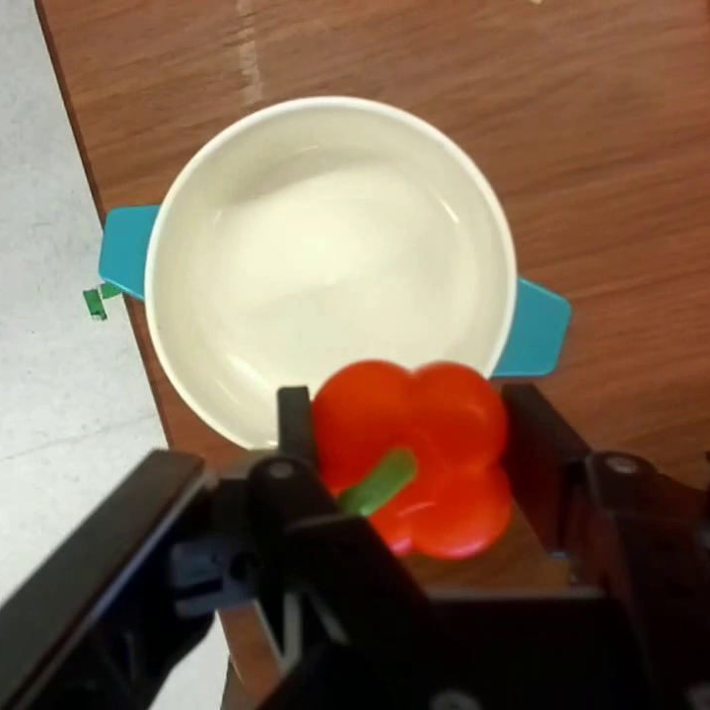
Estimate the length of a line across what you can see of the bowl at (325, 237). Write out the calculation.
Actual size: about 12.0 cm
Edges: (146, 311), (503, 211)
Size in the image = sqrt((503 - 146)^2 + (311 - 211)^2) = 371 px
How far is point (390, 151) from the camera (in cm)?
26.5
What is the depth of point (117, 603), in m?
0.09
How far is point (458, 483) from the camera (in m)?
0.15
